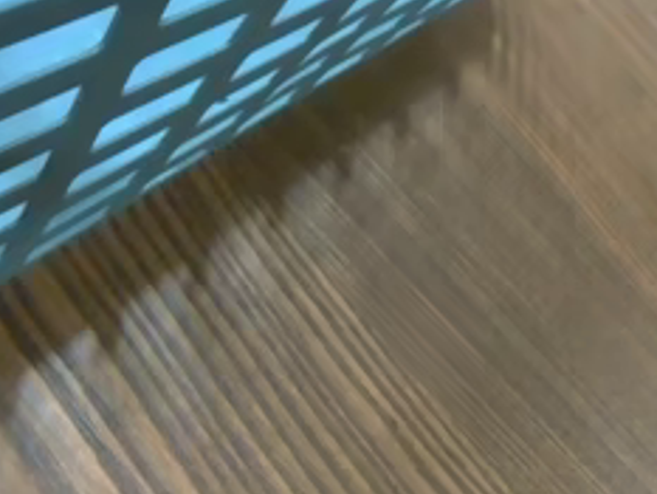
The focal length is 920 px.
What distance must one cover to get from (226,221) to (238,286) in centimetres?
2.5

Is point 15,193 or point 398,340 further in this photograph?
point 398,340

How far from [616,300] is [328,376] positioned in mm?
141

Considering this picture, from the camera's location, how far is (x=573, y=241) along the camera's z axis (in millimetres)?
389

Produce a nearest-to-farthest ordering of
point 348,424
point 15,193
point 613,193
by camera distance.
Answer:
point 15,193 → point 348,424 → point 613,193

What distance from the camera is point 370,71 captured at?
1.271 feet

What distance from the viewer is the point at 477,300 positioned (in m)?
0.356

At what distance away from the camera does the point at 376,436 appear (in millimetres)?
316

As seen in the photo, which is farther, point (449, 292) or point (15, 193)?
point (449, 292)

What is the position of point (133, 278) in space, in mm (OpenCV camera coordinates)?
(-61, 10, 310)

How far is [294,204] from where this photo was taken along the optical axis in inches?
13.57

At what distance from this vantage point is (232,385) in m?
0.306

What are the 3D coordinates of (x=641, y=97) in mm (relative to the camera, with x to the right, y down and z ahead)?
(160, -77, 451)

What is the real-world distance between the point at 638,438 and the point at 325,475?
0.136 metres

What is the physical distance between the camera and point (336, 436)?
12.24 inches

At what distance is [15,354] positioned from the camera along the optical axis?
0.939 ft

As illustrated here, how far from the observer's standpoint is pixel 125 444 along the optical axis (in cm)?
28.5

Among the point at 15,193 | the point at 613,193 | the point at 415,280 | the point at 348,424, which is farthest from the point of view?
the point at 613,193

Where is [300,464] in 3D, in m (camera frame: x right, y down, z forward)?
(-0.008, 0.070, 0.301)

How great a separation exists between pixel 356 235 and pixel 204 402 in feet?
0.288

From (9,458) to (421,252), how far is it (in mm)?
160

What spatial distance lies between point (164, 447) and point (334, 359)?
0.065m
